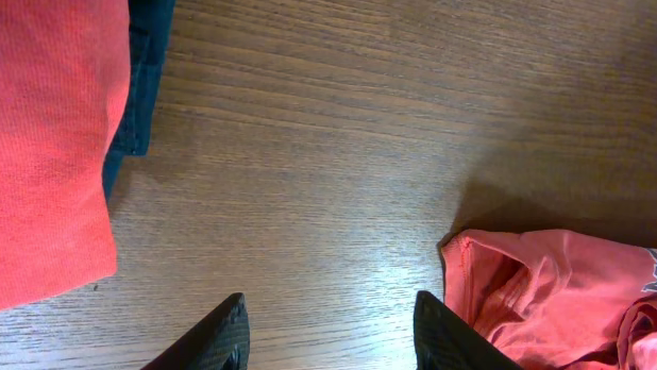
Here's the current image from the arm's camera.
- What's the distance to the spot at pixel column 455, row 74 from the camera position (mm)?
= 194
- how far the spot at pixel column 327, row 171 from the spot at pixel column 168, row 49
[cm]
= 9.9
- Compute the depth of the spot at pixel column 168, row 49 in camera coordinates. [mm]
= 158
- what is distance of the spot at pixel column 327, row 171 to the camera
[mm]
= 199
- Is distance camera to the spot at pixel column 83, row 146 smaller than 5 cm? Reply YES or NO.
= NO
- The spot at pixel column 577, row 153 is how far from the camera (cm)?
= 23.6
